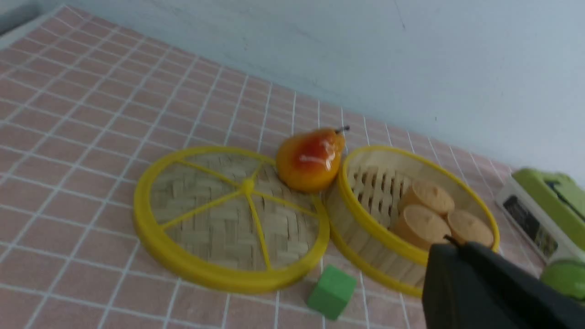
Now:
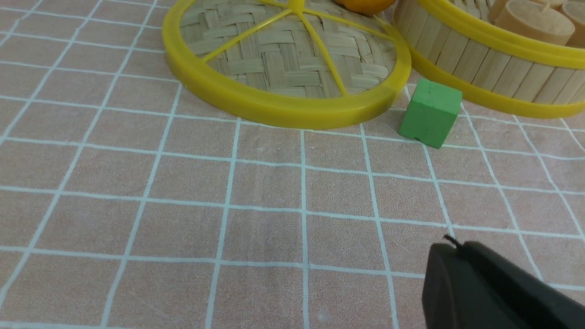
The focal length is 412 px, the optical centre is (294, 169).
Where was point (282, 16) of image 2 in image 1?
[234, 195]
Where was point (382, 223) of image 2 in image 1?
out of view
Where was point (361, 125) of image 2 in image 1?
[278, 292]
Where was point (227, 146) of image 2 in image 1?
[164, 305]
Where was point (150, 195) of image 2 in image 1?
out of view
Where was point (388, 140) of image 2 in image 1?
[296, 310]
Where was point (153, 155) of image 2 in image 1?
[103, 309]
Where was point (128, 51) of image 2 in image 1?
[102, 203]
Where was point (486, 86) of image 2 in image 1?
[381, 269]
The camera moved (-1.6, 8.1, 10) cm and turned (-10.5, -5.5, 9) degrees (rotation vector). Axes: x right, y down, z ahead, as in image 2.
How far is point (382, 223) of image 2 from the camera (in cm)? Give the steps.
Match in image 1: out of view, so can't triangulate
Estimated depth: about 26.6 cm
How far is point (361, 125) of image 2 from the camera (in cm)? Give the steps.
Match in image 1: (278, 292)
Lens distortion: small
With the camera's turn undone = (278, 292) rotated by (10.5, 5.5, -9) degrees = (330, 212)
Disparity in y = 212 - 125 = 87 px
Pixels from centre = 212 - 169 = 43 px
Depth = (focal length * move down - pixels from centre * move ahead) / disparity = (412 * 8.1 - 43 * 10) / 87 = (3337.2 - 430) / 87 = 2907.2 / 87 = 33.4 cm
